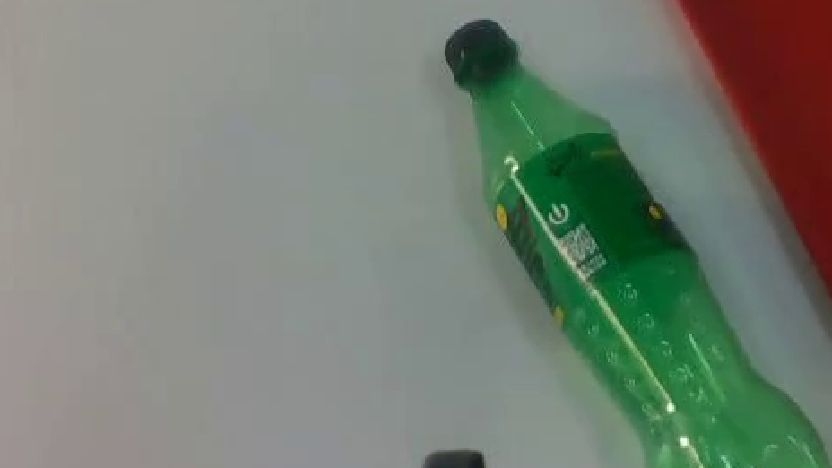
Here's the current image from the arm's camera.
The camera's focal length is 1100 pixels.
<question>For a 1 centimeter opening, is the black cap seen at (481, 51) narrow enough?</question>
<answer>No</answer>
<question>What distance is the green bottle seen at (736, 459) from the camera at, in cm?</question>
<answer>About 36.9 centimeters</answer>
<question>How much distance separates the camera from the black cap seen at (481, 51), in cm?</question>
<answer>About 46.6 centimeters</answer>
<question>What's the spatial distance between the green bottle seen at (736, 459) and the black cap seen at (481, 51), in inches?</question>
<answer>About 7.9 inches</answer>
